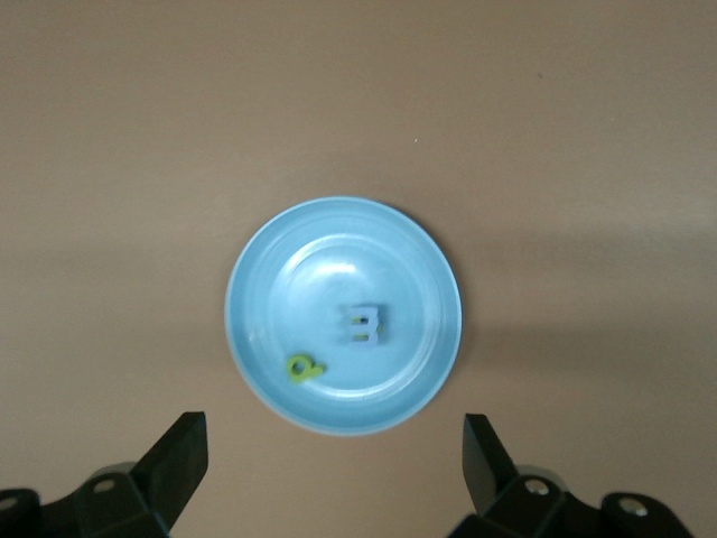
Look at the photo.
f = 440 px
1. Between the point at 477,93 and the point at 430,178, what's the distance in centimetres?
7.8cm.
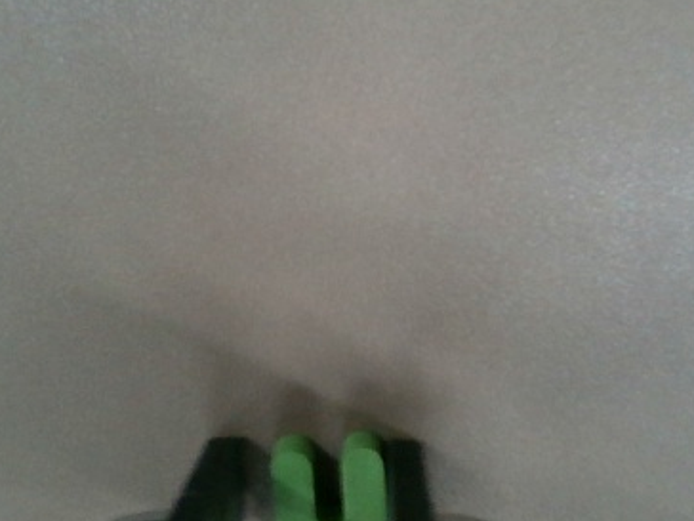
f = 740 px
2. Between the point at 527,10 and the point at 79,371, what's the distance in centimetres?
11.5cm.
